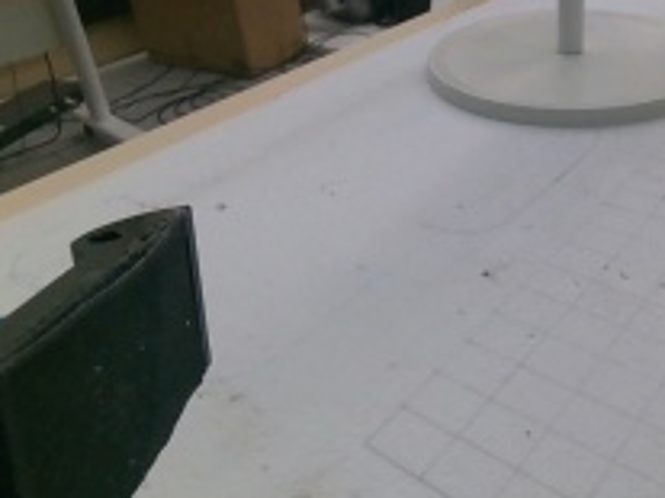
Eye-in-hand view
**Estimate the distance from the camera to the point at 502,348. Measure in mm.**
262 mm

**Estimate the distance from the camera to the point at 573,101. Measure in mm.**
411 mm

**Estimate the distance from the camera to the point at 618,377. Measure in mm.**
240 mm

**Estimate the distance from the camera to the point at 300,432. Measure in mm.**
245 mm

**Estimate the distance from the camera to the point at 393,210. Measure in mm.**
359 mm

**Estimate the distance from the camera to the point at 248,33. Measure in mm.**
2289 mm

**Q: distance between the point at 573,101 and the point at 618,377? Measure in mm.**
226 mm

